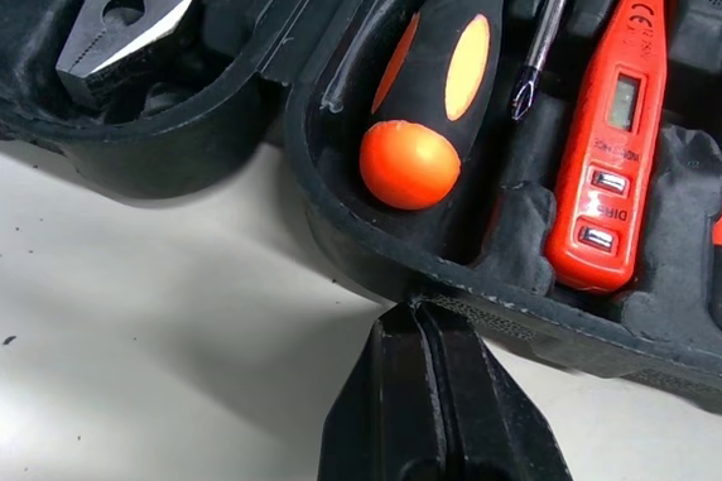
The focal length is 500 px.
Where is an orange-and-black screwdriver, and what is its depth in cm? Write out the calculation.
Position in the image: (433, 94)
Edges: (384, 76), (485, 110)
Apparent span = √((485 - 384)² + (110 - 76)²) = 107 px
True span ≈ 2.2 cm
Depth = focal length × true span / apparent span = 500 × 2.2 / 107 = 10.3 cm
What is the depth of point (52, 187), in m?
0.110
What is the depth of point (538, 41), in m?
0.111
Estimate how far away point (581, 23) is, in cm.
11.4
